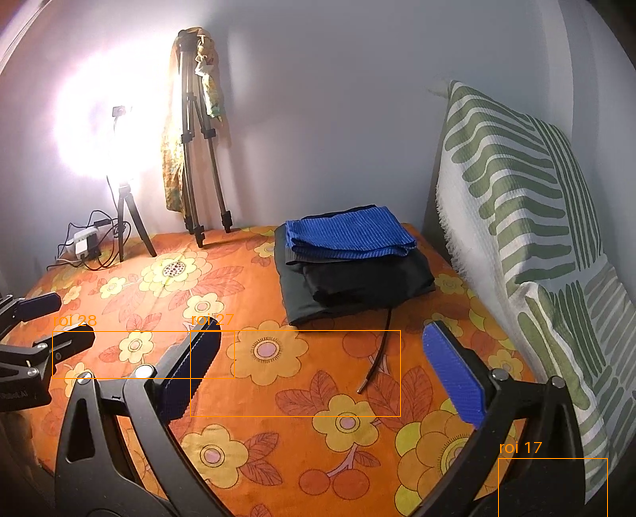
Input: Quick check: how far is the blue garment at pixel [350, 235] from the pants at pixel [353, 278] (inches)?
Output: 4.0 inches
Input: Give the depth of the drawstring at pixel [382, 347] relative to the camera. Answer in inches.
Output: 11.9 inches
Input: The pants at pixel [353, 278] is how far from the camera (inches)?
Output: 13.7 inches
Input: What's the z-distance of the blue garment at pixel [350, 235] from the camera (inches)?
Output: 16.7 inches
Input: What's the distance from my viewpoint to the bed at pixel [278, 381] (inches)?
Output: 10.1 inches
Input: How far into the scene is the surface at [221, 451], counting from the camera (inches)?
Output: 6.8 inches
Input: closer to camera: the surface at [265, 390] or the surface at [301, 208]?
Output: the surface at [265, 390]
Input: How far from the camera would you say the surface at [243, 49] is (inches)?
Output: 15.3 inches
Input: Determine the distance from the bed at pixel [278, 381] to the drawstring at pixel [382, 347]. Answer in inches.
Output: 5.6 inches
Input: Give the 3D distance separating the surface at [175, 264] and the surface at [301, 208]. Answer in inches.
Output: 13.1 inches
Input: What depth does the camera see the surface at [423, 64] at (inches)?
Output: 17.2 inches
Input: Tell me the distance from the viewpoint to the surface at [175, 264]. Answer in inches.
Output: 17.9 inches
